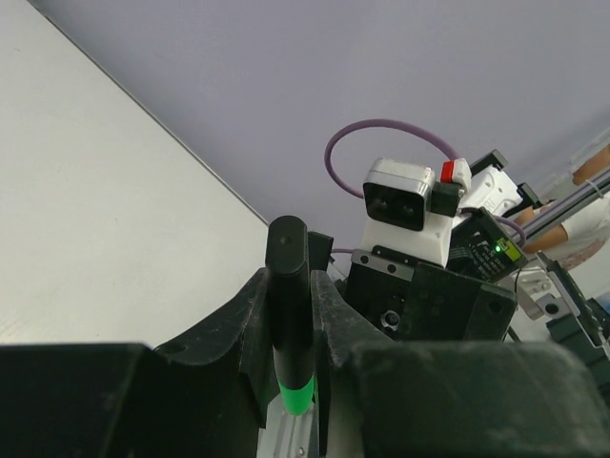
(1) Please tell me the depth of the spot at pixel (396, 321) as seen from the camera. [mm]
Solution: 265 millimeters
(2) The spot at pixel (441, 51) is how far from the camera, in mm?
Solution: 664 millimeters
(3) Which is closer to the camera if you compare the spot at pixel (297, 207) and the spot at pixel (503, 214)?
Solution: the spot at pixel (503, 214)
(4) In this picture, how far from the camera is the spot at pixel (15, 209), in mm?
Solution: 383 millimeters
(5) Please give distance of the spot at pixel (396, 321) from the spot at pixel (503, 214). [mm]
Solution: 337 millimeters
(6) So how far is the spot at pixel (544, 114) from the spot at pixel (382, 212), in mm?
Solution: 615 millimeters
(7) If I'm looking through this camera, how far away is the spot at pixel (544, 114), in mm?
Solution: 686 millimeters
